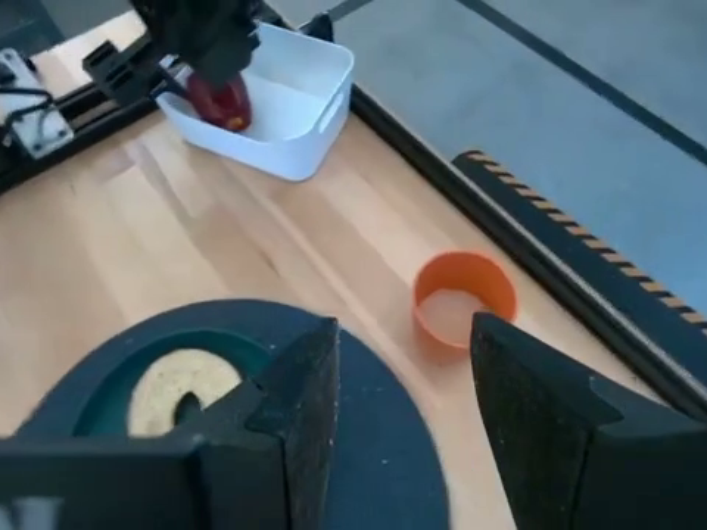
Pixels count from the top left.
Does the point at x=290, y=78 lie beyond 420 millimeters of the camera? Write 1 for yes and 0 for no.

1

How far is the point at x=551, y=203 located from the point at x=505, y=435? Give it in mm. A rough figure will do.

I get 1485 millimeters.

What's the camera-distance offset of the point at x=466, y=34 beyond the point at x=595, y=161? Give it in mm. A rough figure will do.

By about 298 millimeters.

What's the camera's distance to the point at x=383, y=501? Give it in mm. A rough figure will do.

The point at x=383, y=501 sits about 381 millimeters away.

